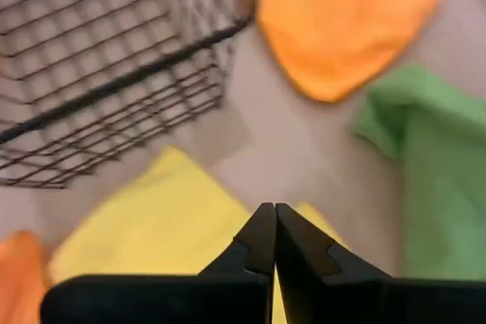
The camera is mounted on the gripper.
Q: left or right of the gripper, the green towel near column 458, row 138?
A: right
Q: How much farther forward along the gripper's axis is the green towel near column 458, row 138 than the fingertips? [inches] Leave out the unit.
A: 3
